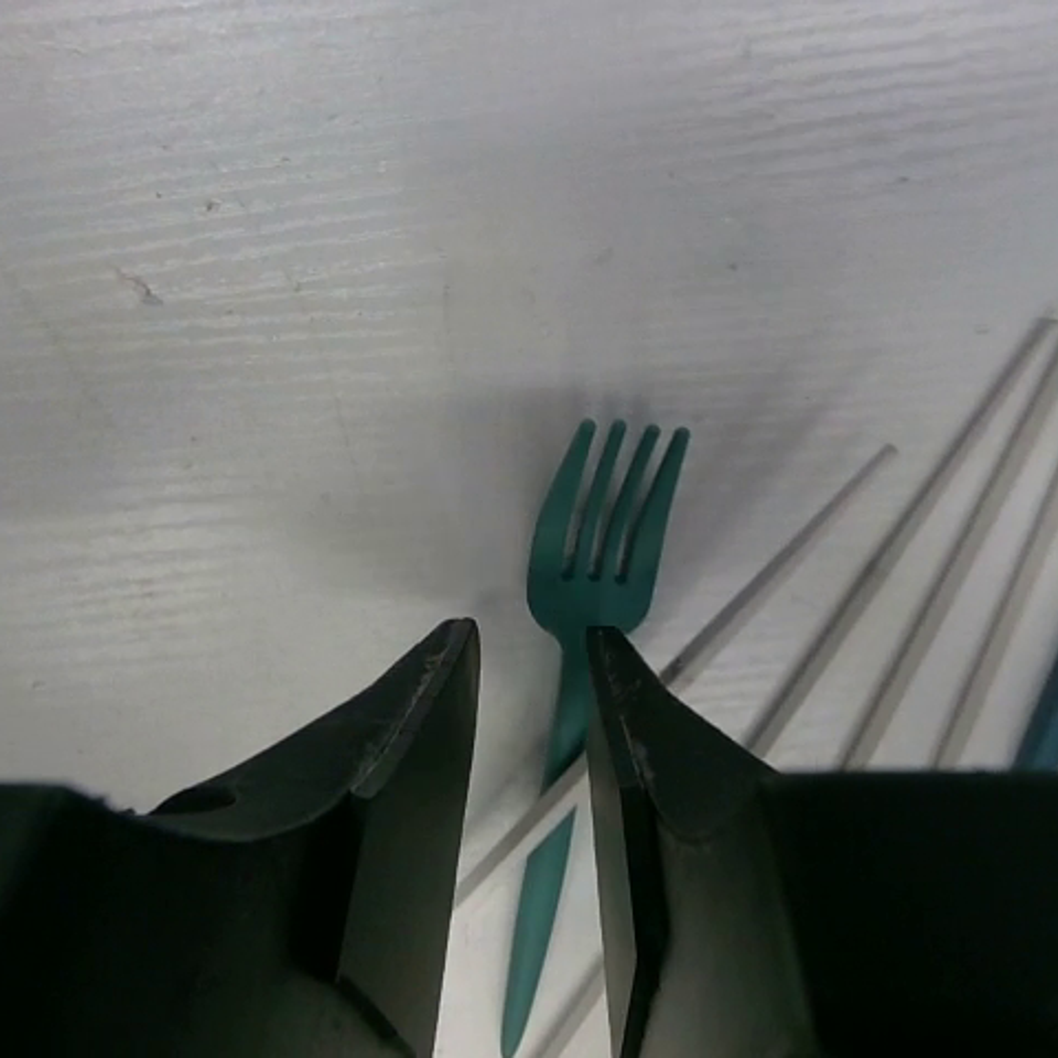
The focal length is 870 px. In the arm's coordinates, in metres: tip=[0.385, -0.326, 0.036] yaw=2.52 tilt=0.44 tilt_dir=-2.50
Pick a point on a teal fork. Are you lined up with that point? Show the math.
Teal fork: pixel (605, 519)
Spot straight below the gripper: (526, 621)
Error right in the image ~ 0.013 m
Error up in the image ~ 0.019 m
Image right, in the arm's axes = (cos(yaw), sin(yaw)) = (cos(2.52), sin(2.52)) = (-0.813, 0.582)
Image up, in the arm's axes = (-sin(yaw), cos(yaw)) = (-0.582, -0.813)
Move = error right * image right + error up * image up = 0.013 * (-0.813, 0.582) + 0.019 * (-0.582, -0.813) = (-0.022, -0.008) m
Goal = tip + move = (0.385, -0.326) + (-0.022, -0.008) = (0.363, -0.334) m
Distance to move = sqrt((-0.022)**2 + (-0.008)**2) = 0.023 m
Lined up (within 0.02 m)? 0.023 >= 0.02, so no
